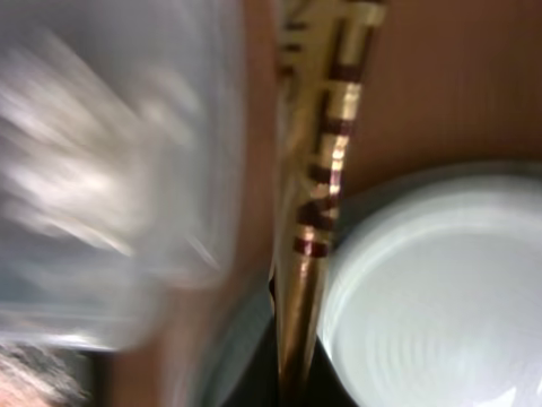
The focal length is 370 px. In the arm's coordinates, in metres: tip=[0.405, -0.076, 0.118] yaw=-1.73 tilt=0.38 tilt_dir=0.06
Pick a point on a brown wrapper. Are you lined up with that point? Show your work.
Brown wrapper: at (308, 164)
Where the gripper would land: (309, 241)
Gap right in the image ≈ -0.001 m
Gap up in the image ≈ 0.046 m
Image right, in the arm's axes = (cos(yaw), sin(yaw)) = (cos(-1.73), sin(-1.73)) = (-0.159, -0.987)
Image up, in the arm's axes = (-sin(yaw), cos(yaw)) = (0.987, -0.159)
Move = gap right · image right + gap up · image up = -0.001 · (-0.159, -0.987) + 0.046 · (0.987, -0.159) = (0.046, -0.006) m
Target = tip + move = (0.405, -0.076) + (0.046, -0.006) = (0.451, -0.082) m
Length of the move = √(0.046² + (-0.006)²) = 0.046 m
Lined up (within 0.02 m)? 0.046 ≥ 0.02, so no
